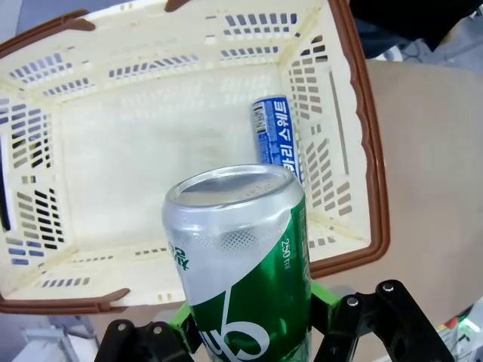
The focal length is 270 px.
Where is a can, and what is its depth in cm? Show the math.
Location: (270, 111)
Edges: (257, 143), (293, 137)
Span in pixels = sqrt((293 - 257)**2 + (143 - 137)**2) = 36 px
Real span ~ 4.9 cm
Distance = focal length * real span / span in pixels = 270 * 4.9 / 36 = 36.8 cm
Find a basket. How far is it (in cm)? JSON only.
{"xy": [126, 98], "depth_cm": 36.2}
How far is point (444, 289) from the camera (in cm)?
48.6
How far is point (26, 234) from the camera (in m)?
0.253
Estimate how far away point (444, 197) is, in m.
0.462
